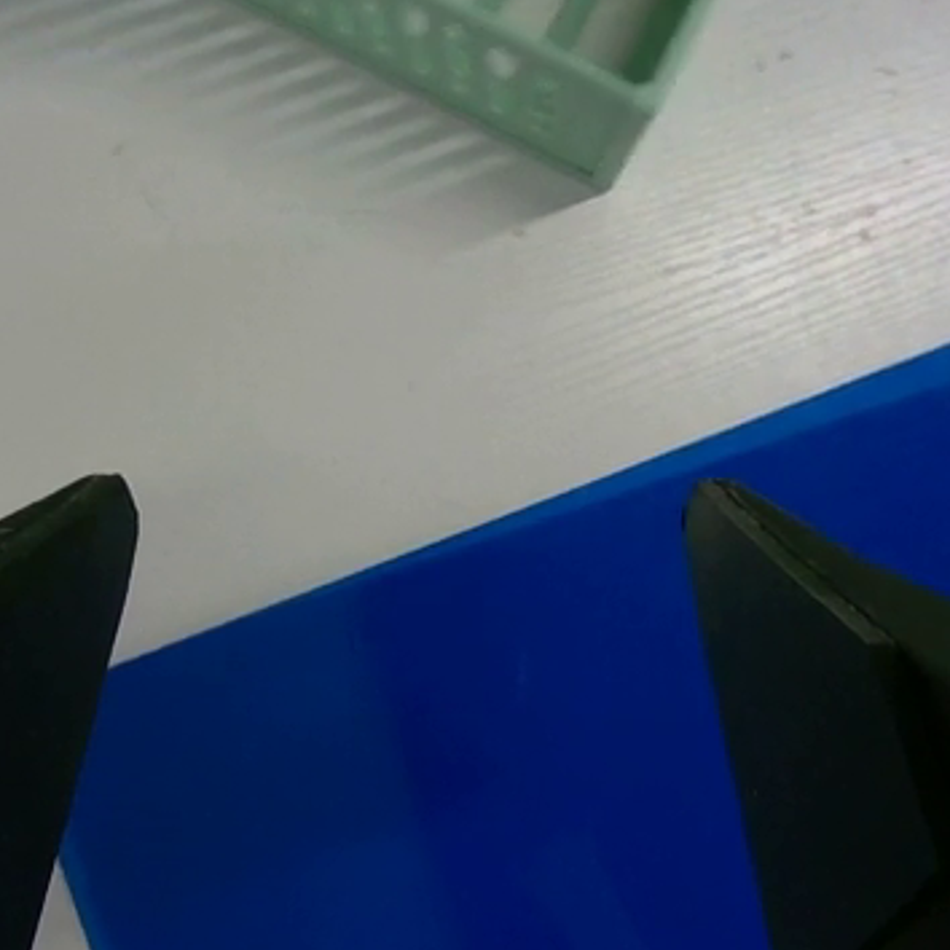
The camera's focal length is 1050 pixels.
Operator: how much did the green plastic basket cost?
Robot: Can't tell from the photo.
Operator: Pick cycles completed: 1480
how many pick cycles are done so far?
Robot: 1480 pick cycles are done.
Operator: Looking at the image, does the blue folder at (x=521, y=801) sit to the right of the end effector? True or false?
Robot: true
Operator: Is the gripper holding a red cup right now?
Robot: No, there's no red cup in the gripper.
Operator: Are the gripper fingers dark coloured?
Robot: Yes, both fingers are black or nearly black.
